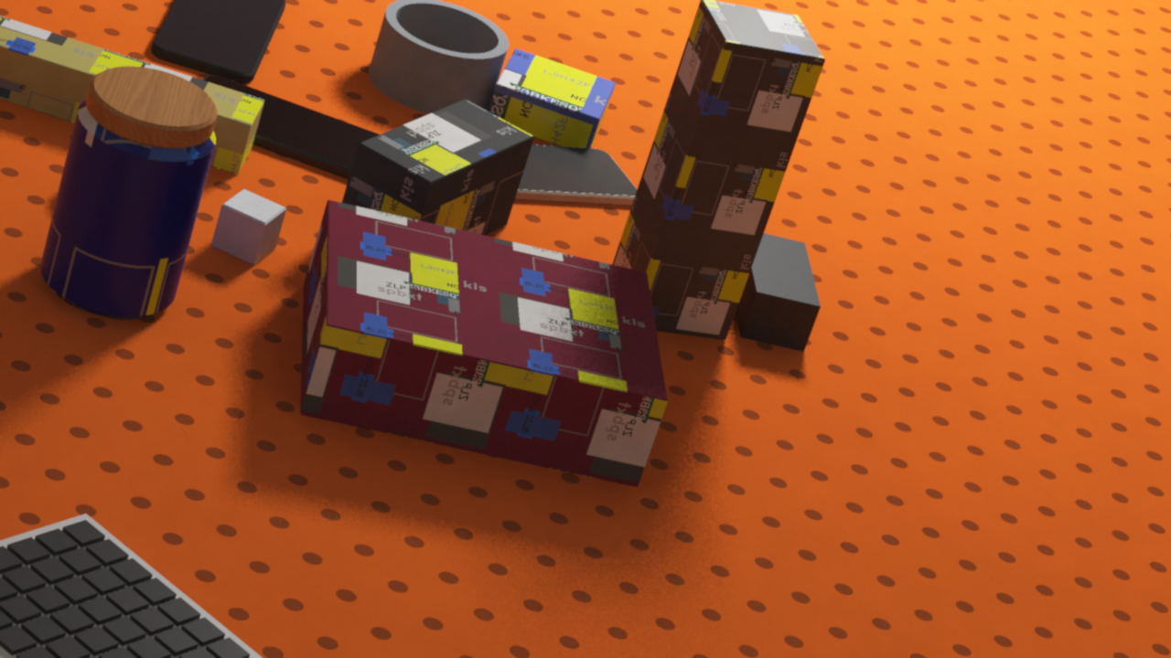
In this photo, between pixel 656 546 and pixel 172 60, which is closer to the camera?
pixel 656 546

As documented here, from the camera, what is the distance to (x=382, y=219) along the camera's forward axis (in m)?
2.061

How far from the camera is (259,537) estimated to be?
6.006 feet

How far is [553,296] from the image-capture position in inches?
80.23

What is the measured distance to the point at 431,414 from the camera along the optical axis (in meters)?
1.961

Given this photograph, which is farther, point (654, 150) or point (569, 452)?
point (654, 150)

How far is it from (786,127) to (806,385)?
0.572 feet

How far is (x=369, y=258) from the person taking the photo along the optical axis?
201.2cm

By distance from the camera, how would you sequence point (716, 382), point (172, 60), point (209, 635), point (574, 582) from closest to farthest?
point (209, 635), point (574, 582), point (716, 382), point (172, 60)

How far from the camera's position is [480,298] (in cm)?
200.9

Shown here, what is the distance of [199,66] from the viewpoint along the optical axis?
2.312 m

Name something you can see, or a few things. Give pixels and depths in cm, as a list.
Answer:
- box (444,169): 213.1 cm
- block (778,295): 219.1 cm

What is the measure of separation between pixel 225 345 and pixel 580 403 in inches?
8.61

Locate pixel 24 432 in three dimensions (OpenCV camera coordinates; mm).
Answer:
(-312, 58, 1854)

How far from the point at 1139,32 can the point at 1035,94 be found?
241 mm

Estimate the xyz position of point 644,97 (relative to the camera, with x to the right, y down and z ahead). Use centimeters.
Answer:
(4.4, -17.4, 249.7)

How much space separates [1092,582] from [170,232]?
60.3 centimetres

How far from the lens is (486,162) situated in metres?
2.167
